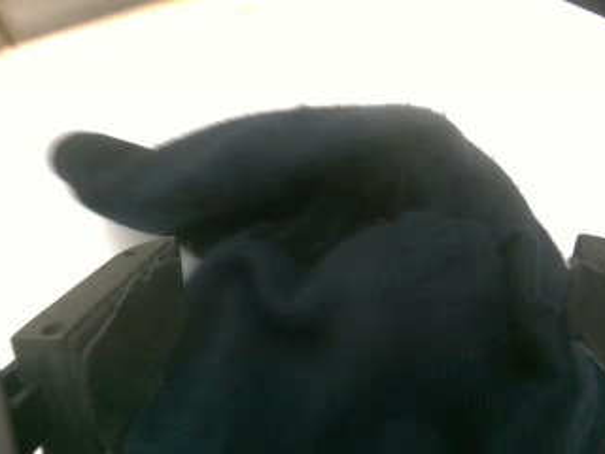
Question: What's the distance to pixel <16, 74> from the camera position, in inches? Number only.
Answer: 13.5

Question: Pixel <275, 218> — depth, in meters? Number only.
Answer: 0.192

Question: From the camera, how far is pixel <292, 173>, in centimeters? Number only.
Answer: 18.4

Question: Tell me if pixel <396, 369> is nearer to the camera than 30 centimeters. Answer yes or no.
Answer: yes

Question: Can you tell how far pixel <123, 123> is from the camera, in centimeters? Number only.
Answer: 28.2

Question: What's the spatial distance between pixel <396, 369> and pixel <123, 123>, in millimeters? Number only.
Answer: 242

